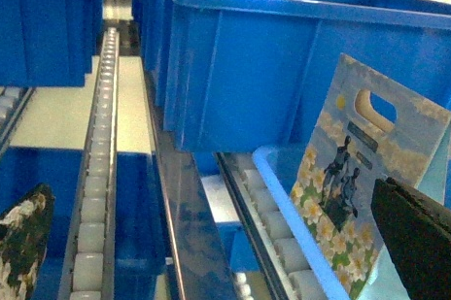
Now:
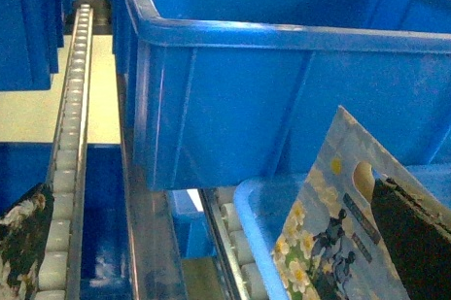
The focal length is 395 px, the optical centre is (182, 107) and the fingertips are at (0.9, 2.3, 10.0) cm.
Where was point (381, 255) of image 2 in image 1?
[379, 159]
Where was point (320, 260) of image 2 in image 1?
[330, 188]
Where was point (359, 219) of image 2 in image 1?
[361, 138]
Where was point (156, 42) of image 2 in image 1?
[189, 4]
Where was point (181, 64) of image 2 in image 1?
[209, 26]
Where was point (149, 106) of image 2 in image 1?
[180, 69]
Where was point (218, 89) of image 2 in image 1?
[239, 50]
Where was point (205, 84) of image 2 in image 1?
[229, 45]
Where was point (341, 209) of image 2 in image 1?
[346, 136]
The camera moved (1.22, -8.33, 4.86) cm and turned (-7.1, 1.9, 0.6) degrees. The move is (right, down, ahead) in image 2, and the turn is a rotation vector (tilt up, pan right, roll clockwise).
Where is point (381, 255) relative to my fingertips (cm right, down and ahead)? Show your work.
Same point in image 1: (379, 159)
Lens distortion: small
Without the rotation = (379, 159) rotated by (7.1, -1.9, -0.6) degrees = (362, 107)
Disparity in y = 107 - 255 = -148 px
Pixels from centre = 107 - 107 = 0 px
Depth = (focal length * move down - pixels from centre * move ahead) / disparity = (395 * (-8.33) - 0 * 4.86) / (-148) = (-3290.35 - 0) / (-148) = -3290.35 / (-148) = 22.2 cm
Right of the camera = (x - centre x) * depth / focal length = (381 - 182) * 22.2 / 395 = 11.2 cm
Down from the camera = (y - centre y) * depth / focal length = (255 - 107) * 22.2 / 395 = 8.3 cm
Offset = (right, down, depth) - fingertips = (11.2, 8.3, 22.2) - (0.9, 2.3, 10.0) = (10.3, 6.0, 12.2) cm
Between the fingers? no
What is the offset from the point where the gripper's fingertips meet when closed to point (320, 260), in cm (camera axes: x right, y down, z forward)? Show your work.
Same point in image 1: (330, 188)
Lens distortion: small
Without the rotation = (330, 188) rotated by (7.1, -1.9, -0.6) degrees = (313, 136)
Disparity in y = 136 - 260 = -124 px
Pixels from centre = 136 - 107 = 29 px
Depth = (focal length * move down - pixels from centre * move ahead) / disparity = (395 * (-8.33) - 29 * 4.86) / (-124) = (-3290.35 - 140.94) / (-124) = -3431.29 / (-124) = 27.7 cm
Right of the camera = (x - centre x) * depth / focal length = (320 - 182) * 27.7 / 395 = 9.7 cm
Down from the camera = (y - centre y) * depth / focal length = (260 - 107) * 27.7 / 395 = 10.7 cm
Offset = (right, down, depth) - fingertips = (9.7, 10.7, 27.7) - (0.9, 2.3, 10.0) = (8.8, 8.4, 17.7) cm
Between the fingers? no
